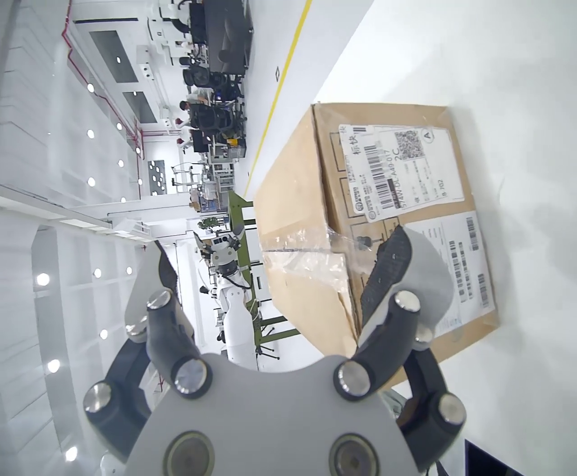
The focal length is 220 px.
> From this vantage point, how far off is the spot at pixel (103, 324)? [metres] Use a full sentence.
As far as I can tell, the spot at pixel (103, 324) is 4.83 m from the camera.
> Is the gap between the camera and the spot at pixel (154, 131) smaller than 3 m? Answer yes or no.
No
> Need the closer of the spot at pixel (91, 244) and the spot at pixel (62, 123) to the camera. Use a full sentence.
Of the spot at pixel (91, 244) and the spot at pixel (62, 123), nearest the camera position is the spot at pixel (62, 123).
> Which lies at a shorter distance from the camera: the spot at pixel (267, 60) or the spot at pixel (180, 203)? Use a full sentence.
Between the spot at pixel (180, 203) and the spot at pixel (267, 60), the nearer to the camera turns out to be the spot at pixel (267, 60).
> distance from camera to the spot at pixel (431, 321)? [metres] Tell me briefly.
The spot at pixel (431, 321) sits 0.07 m from the camera.
